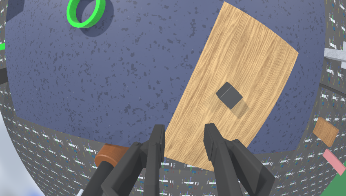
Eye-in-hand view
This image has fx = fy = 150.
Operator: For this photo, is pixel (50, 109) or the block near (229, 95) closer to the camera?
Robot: The block near (229, 95), it seems.
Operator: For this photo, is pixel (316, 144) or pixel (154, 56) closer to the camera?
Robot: Pixel (154, 56), it seems.
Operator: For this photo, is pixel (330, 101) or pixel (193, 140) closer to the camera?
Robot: Pixel (193, 140), it seems.
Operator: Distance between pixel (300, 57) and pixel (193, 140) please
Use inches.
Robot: 13.1 inches or so.
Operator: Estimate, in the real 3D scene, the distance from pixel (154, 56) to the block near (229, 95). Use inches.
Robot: Just about 6.2 inches.
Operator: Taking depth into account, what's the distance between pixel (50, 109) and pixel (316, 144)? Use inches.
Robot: Estimated: 115.3 inches.
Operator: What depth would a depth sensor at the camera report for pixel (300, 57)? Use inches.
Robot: Its depth is about 9.5 inches.
